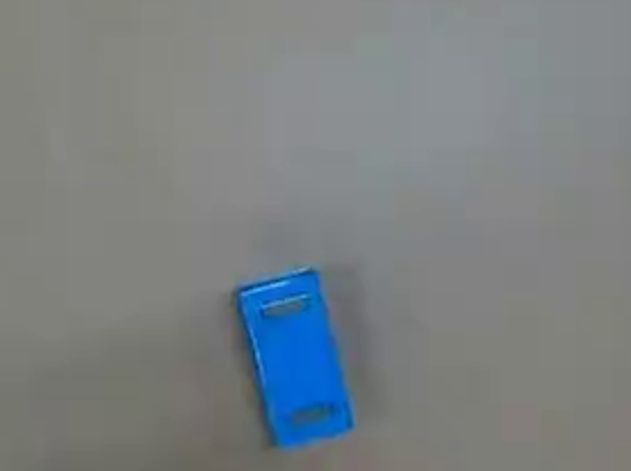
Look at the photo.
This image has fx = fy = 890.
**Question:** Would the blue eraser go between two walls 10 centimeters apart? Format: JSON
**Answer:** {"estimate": true}

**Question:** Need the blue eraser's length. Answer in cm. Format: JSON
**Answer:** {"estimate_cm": 10.7}

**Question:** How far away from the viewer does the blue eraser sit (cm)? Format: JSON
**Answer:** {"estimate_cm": 56.2}

